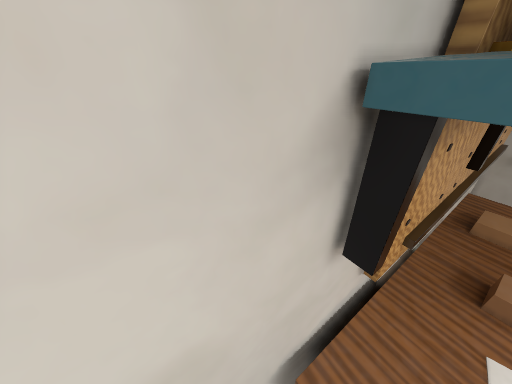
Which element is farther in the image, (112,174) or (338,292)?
(338,292)

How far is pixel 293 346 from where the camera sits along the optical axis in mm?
883

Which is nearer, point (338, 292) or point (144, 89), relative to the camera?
point (144, 89)

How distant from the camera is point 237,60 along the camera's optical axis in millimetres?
241

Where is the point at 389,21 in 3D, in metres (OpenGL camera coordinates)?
(0.242, 0.309, -0.368)

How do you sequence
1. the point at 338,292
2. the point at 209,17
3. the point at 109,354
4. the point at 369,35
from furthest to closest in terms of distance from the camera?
the point at 338,292 > the point at 369,35 > the point at 109,354 > the point at 209,17

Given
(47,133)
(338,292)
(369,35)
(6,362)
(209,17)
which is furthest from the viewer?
(338,292)

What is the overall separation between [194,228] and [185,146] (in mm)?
126

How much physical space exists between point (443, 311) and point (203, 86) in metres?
1.419

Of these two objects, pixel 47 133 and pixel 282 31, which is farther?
pixel 282 31

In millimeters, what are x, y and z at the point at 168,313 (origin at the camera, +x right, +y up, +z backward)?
(-151, -209, -351)

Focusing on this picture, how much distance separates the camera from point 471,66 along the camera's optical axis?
253mm

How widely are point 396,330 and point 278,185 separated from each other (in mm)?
1044

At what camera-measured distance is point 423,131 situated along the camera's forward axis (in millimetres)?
371

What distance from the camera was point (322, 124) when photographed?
0.379 metres

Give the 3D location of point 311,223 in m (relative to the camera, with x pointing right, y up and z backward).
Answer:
(0.140, -0.080, -0.514)

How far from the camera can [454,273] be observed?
115.3 cm

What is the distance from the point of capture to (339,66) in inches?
13.48

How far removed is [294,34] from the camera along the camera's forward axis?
0.270m

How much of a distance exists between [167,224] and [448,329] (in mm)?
1323

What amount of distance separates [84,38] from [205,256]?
0.984 feet

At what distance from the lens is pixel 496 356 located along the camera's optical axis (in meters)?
0.836

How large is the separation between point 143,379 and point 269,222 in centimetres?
38.0
